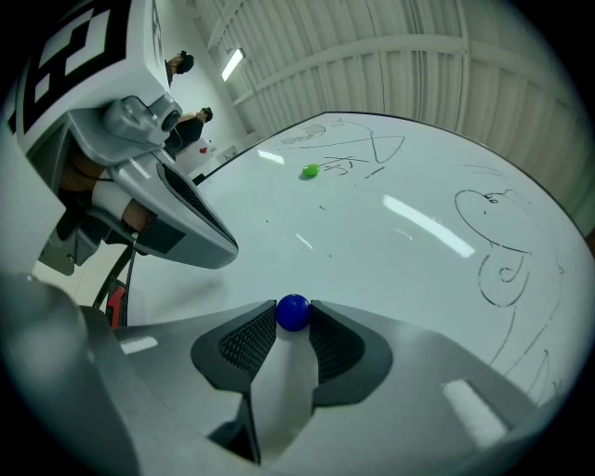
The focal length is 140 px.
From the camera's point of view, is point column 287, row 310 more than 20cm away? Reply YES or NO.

NO

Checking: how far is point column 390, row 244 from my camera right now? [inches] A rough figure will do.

approximately 5in

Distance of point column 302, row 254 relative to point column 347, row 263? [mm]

approximately 44mm

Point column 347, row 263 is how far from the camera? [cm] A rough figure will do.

approximately 12cm

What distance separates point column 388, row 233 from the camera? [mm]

approximately 126mm

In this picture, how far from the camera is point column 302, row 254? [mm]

approximately 139mm

